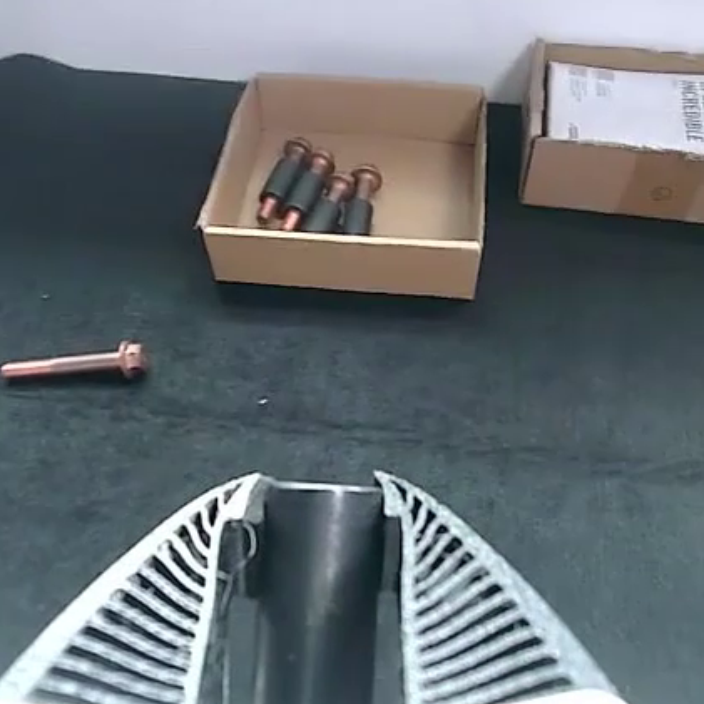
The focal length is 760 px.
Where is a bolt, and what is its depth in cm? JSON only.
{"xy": [74, 365], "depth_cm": 40.8}
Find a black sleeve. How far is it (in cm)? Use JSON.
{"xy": [315, 611], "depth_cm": 12.2}
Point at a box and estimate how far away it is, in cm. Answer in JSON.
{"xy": [341, 260], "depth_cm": 42.5}
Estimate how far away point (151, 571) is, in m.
0.10
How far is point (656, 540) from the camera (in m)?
0.36
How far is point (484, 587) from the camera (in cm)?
10.2
